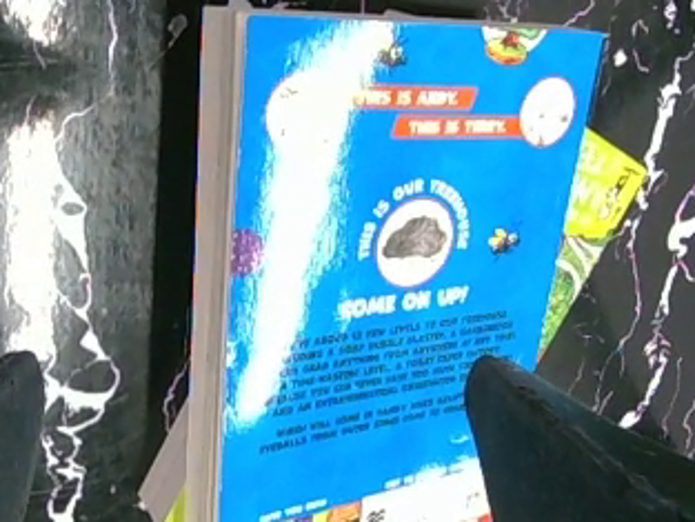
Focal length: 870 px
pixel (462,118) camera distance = 273 millimeters
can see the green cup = no
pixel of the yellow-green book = (605,178)
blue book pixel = (416,300)
